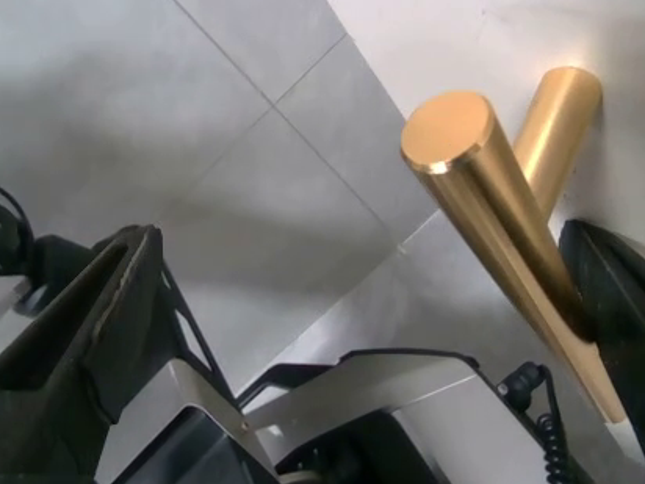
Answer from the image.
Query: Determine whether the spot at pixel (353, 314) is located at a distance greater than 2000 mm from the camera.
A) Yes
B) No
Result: B
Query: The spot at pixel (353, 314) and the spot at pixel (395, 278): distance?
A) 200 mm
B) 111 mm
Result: B
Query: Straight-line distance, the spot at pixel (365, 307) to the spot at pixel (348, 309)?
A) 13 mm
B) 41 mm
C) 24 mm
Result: B
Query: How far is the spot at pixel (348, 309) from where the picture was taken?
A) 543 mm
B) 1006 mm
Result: B
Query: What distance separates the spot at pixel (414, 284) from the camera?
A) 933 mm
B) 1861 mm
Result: A
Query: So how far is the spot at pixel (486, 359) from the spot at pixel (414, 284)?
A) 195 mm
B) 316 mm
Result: A
